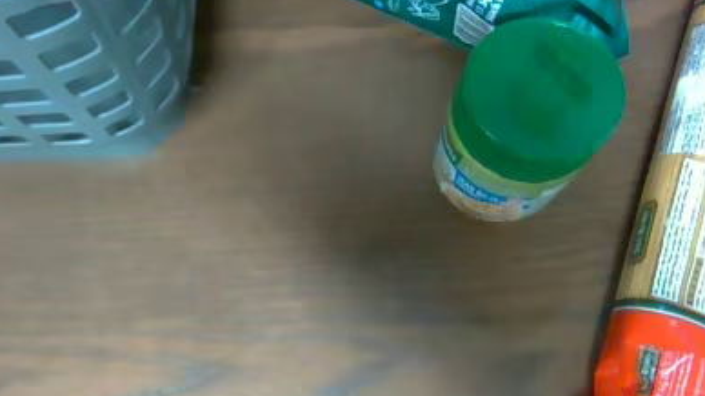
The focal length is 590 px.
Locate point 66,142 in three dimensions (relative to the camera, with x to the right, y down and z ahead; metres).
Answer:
(-0.141, -0.027, 0.281)

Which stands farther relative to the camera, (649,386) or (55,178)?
(55,178)

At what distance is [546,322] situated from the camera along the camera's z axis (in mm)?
299

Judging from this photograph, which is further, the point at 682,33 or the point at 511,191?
the point at 682,33

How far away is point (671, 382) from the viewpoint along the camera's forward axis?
25.6cm

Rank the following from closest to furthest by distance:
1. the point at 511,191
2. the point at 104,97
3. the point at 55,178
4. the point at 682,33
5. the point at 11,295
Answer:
the point at 104,97, the point at 511,191, the point at 11,295, the point at 55,178, the point at 682,33

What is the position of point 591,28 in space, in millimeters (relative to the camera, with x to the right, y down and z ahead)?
(109, -77, 288)

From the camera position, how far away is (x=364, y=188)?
323mm

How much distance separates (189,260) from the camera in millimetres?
306

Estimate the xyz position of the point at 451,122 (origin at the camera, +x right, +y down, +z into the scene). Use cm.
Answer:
(4.3, -3.3, 27.2)

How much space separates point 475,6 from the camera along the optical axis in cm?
30.3

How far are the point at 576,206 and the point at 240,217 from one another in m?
0.18

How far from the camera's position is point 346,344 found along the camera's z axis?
0.29 m

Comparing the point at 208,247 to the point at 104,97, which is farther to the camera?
the point at 208,247

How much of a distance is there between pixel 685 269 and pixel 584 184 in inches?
2.66

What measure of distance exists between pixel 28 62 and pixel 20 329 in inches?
6.16

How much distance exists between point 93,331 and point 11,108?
120 millimetres

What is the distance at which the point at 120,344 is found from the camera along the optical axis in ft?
0.95

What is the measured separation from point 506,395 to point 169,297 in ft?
0.57

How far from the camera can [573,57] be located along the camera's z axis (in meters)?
0.26

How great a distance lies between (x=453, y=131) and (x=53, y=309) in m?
0.22

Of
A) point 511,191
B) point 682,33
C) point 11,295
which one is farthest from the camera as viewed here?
point 682,33

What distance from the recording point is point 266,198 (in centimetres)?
31.9
